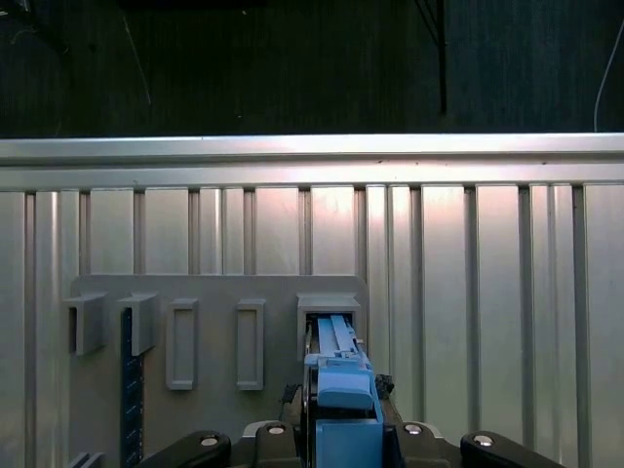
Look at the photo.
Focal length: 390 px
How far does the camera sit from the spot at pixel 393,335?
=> approximately 27.6 centimetres
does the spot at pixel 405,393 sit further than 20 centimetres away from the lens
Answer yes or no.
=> yes
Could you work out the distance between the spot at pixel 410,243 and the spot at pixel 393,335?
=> approximately 6.8 centimetres
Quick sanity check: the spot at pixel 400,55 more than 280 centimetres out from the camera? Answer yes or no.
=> no
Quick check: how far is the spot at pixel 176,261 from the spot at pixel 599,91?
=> approximately 135.0 centimetres
